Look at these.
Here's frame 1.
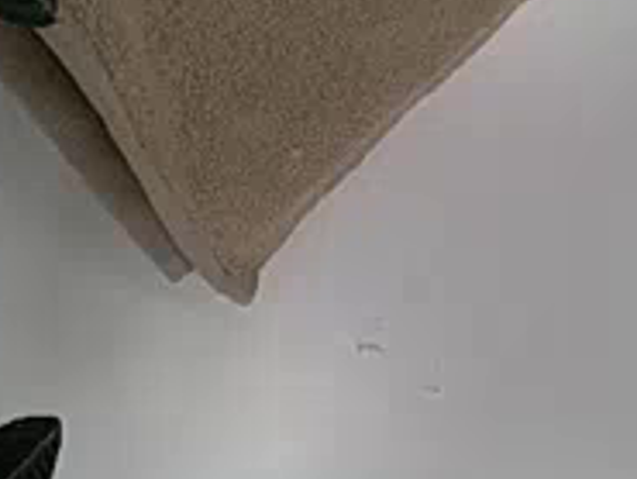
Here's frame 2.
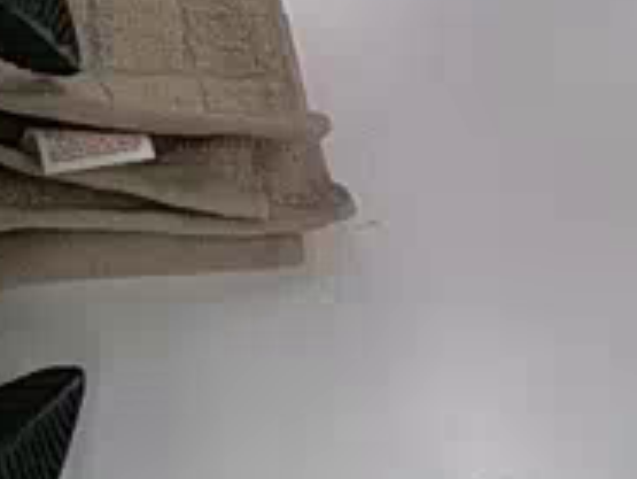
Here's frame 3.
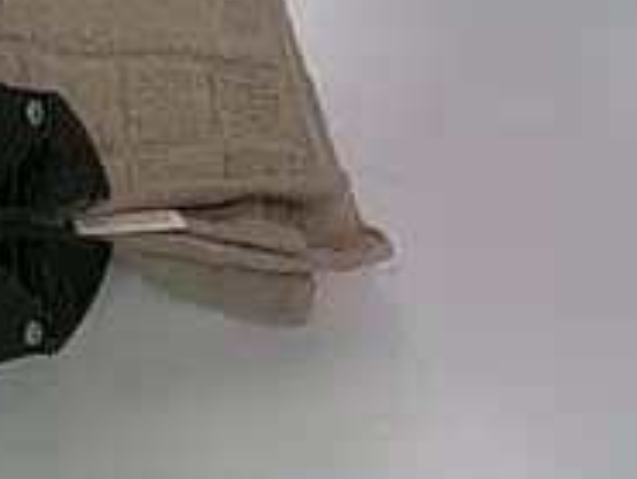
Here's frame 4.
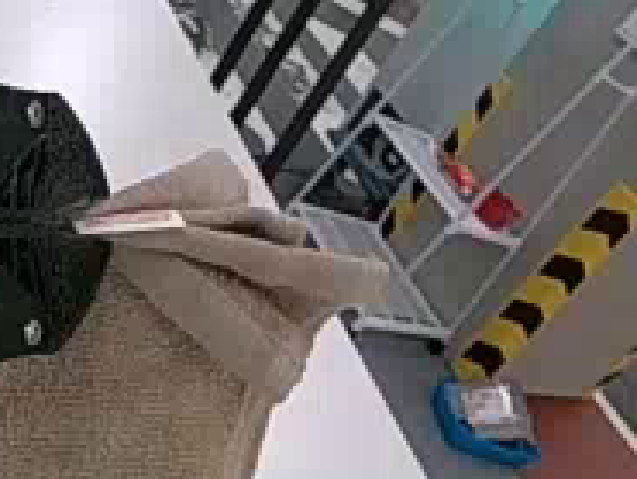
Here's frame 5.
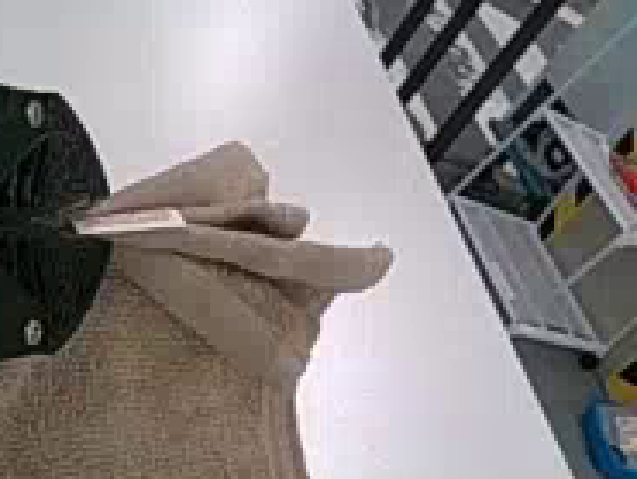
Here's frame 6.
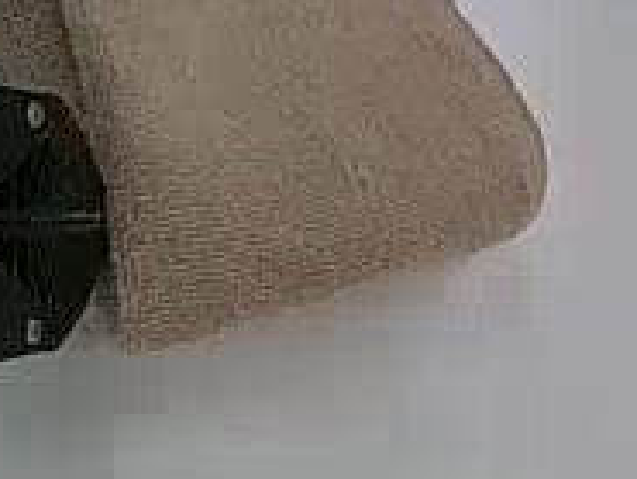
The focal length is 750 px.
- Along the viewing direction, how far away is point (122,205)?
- 212 mm
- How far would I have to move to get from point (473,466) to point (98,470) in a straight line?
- 132 mm
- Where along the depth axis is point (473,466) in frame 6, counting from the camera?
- 270 mm
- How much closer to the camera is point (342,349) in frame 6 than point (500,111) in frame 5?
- 3013 mm
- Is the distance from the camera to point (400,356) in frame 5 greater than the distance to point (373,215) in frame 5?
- no
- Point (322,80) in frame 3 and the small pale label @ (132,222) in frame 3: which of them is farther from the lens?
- point (322,80) in frame 3
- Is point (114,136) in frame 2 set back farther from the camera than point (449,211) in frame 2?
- no
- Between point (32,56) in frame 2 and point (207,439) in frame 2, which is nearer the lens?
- point (32,56) in frame 2
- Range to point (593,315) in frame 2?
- 303 mm
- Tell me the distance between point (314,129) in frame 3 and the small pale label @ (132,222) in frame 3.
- 76 mm
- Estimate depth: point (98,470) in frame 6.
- 212 mm
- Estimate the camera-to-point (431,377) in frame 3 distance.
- 263 mm
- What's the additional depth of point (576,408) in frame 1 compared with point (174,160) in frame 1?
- 173 mm
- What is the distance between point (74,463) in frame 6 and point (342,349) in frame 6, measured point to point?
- 95 mm
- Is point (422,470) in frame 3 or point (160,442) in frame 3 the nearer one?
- point (160,442) in frame 3
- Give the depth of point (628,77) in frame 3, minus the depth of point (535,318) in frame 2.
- 113 mm
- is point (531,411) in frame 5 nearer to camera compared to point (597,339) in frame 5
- yes
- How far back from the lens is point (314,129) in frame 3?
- 258 mm
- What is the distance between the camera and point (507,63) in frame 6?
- 366 mm
